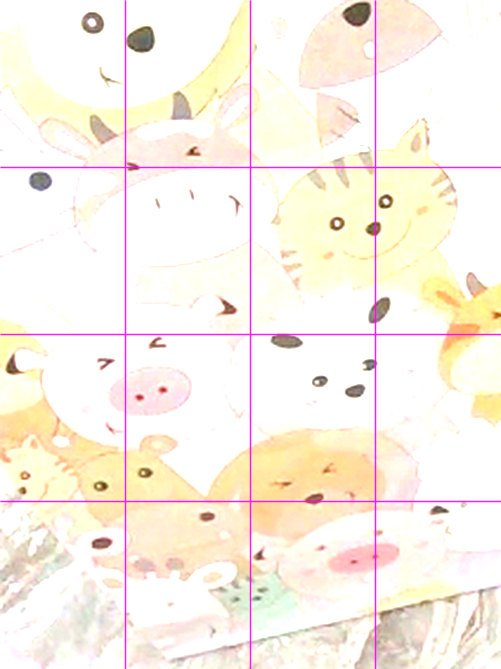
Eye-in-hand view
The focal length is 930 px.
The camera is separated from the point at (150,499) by 33.3 cm.
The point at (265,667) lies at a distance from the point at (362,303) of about 18.7 cm.
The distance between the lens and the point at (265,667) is 38.6 cm.
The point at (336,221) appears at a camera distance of 26.4 cm.
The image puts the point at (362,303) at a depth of 28.0 cm.
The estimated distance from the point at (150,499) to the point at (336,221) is 12.9 cm.
